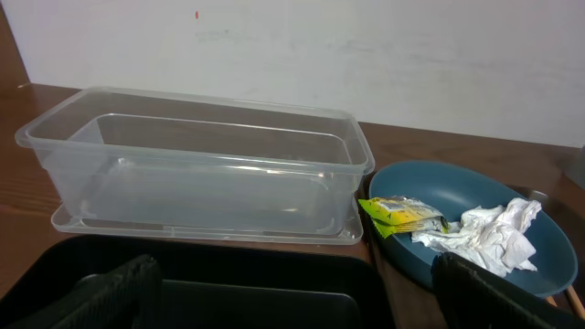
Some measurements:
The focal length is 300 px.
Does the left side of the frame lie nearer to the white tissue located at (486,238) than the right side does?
no
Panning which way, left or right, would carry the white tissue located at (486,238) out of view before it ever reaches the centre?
left
